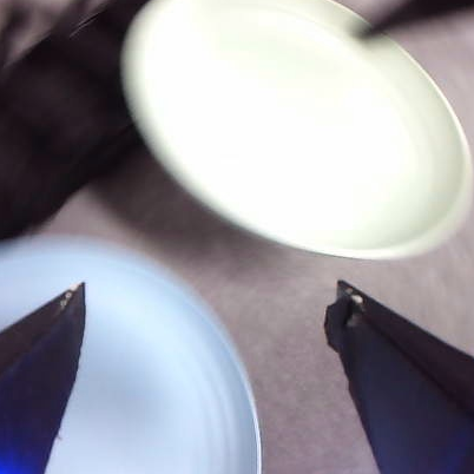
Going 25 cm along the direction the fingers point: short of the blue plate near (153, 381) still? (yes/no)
No

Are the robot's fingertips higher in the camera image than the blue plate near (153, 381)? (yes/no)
Yes

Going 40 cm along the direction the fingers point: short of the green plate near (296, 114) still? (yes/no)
No

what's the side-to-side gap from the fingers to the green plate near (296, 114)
Right by 0.055 m

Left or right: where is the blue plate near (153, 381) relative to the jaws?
Left

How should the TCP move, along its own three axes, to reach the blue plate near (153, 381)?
Left by 0.031 m, down by 0.130 m, forward by 0.127 m

